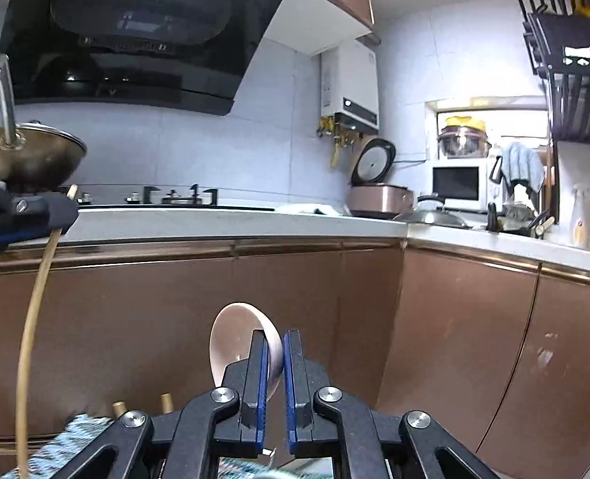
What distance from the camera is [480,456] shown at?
0.571 metres

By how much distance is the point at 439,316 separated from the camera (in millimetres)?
774

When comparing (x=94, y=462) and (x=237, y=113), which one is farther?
(x=237, y=113)

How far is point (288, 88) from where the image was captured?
3.990 ft

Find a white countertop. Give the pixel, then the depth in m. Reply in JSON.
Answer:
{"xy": [222, 218], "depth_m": 0.459}

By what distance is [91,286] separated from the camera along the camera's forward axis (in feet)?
1.098

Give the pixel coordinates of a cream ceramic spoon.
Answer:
(243, 343)

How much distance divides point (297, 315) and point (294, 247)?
0.150 m

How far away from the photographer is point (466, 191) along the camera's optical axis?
3.768 feet

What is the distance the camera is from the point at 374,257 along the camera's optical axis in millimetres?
770

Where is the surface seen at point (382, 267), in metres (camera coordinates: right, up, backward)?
(0.256, -0.078, -0.806)

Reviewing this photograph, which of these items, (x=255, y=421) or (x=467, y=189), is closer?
(x=255, y=421)

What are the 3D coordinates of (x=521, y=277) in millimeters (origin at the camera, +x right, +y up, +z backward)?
(605, -83, -581)

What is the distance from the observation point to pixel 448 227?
0.757 m

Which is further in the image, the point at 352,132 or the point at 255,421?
the point at 352,132

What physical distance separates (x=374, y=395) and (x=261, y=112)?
1.210 m

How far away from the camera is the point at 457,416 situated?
0.674 meters

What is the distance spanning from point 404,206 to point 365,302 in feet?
2.158

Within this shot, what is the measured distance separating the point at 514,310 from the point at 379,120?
4.184 feet
